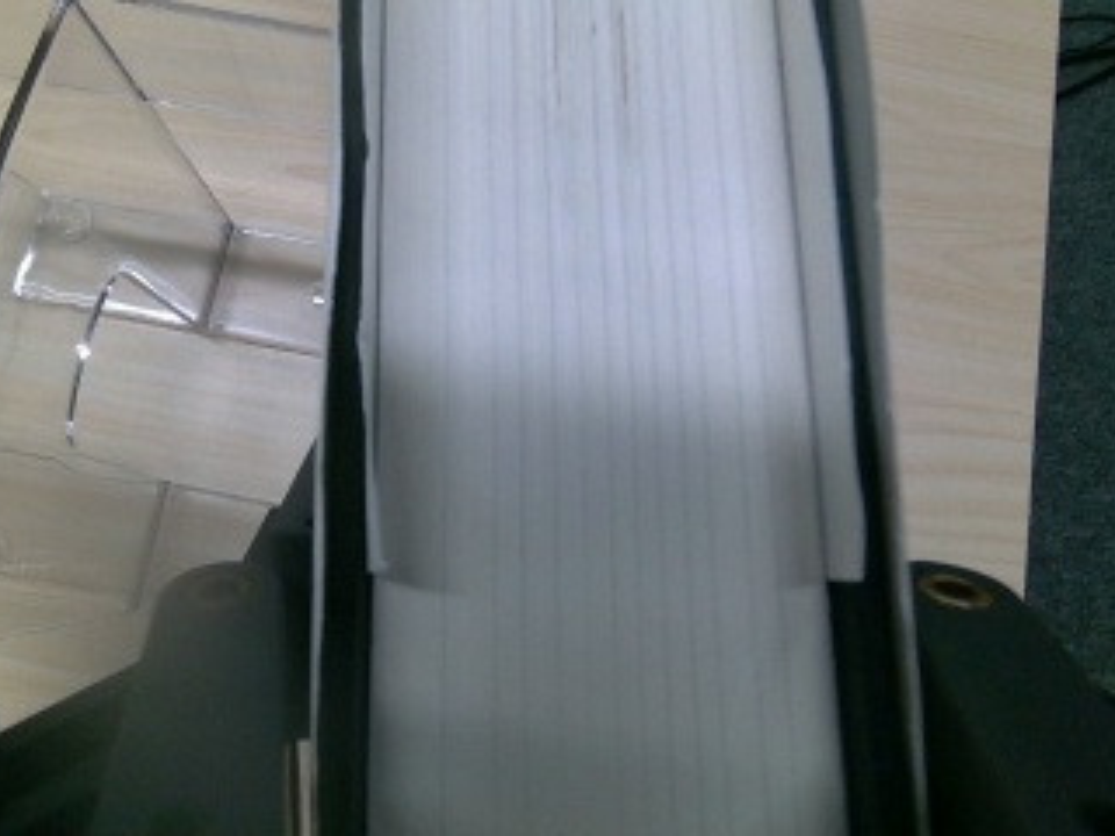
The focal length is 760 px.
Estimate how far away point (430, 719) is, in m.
0.064
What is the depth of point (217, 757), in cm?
5.4
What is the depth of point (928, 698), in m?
0.061
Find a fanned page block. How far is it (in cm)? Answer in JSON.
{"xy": [614, 506], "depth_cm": 6.6}
